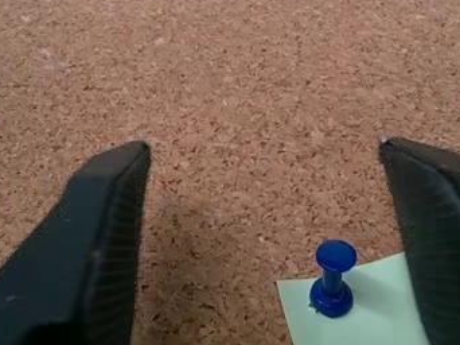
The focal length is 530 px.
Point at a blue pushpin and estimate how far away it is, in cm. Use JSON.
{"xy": [332, 275], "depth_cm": 8.7}
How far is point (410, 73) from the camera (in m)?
0.139
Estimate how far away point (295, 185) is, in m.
0.115
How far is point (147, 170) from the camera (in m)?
0.106
